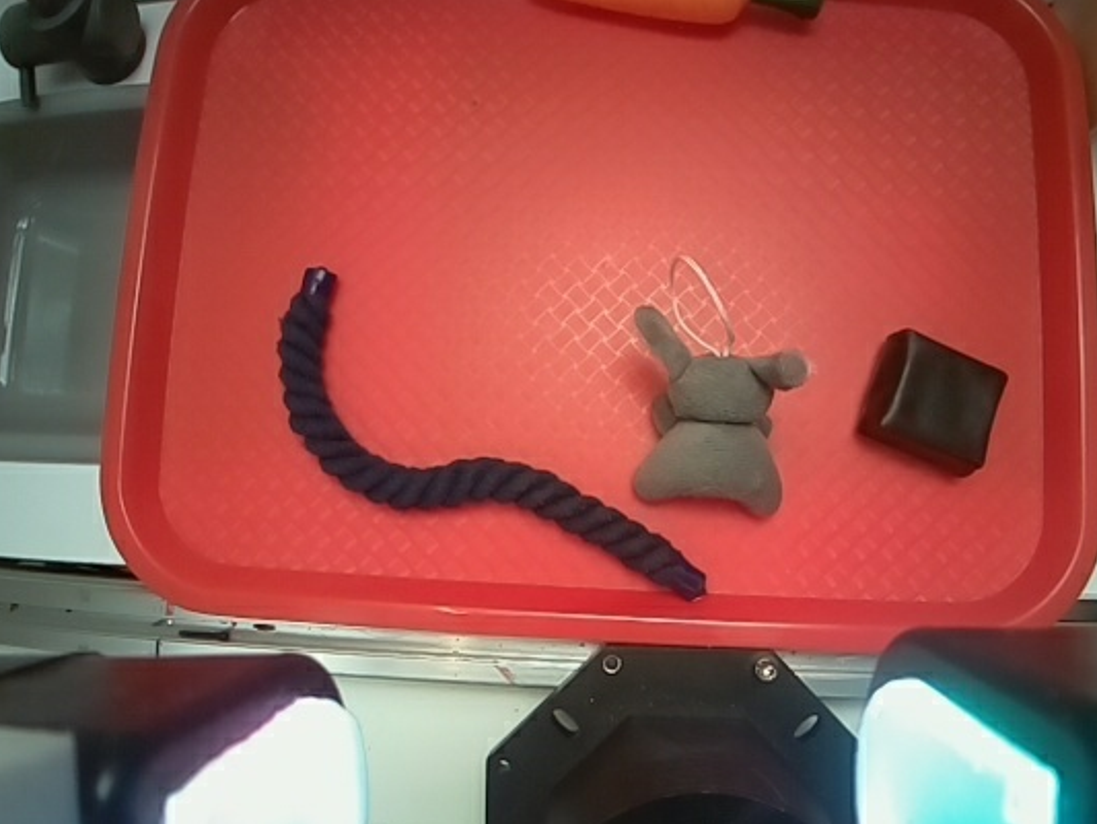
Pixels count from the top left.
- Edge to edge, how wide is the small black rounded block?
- 51 mm
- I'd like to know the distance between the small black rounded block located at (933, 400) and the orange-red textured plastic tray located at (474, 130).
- 226 mm
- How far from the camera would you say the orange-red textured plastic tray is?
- 297 mm
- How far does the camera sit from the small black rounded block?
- 265 mm
